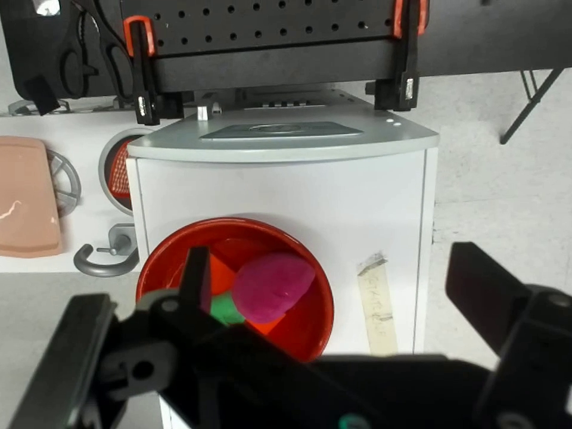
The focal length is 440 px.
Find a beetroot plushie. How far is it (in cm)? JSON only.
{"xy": [274, 286], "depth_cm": 32.7}
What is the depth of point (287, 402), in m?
0.074
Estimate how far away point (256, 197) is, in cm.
37.6
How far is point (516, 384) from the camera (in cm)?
7.5
